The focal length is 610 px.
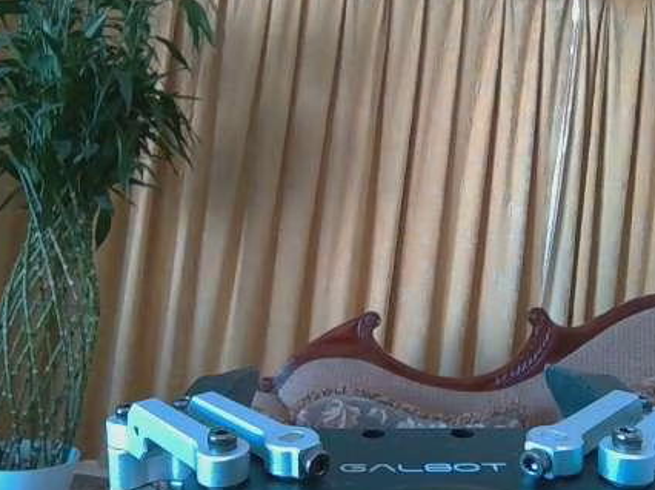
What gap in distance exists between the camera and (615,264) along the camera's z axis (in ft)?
8.268

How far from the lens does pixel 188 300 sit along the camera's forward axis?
2641 mm

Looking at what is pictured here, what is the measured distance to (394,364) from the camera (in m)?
2.015

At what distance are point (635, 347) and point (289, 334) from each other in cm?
136.4

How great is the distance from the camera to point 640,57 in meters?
2.534

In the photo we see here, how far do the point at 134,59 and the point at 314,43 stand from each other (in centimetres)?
87.6

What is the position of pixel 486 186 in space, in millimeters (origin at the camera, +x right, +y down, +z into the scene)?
(683, -250, 2550)

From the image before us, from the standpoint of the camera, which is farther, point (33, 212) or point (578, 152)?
point (578, 152)

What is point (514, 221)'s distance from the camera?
2.505m

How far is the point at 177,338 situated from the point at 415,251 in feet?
3.534

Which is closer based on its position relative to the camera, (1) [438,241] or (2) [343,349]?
(2) [343,349]

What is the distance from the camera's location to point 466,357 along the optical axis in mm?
2541

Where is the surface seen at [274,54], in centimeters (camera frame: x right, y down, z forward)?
(-22.8, -83.2, 265.1)

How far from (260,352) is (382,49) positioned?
1.414 metres

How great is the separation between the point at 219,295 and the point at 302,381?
818 mm

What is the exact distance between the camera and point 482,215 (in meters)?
2.549

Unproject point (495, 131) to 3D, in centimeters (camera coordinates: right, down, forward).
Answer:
(72.5, -49.0, 255.2)

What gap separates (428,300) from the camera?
8.322ft

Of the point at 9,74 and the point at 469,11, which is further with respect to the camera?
the point at 469,11

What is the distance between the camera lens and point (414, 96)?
258.9 centimetres

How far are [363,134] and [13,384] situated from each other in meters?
1.593
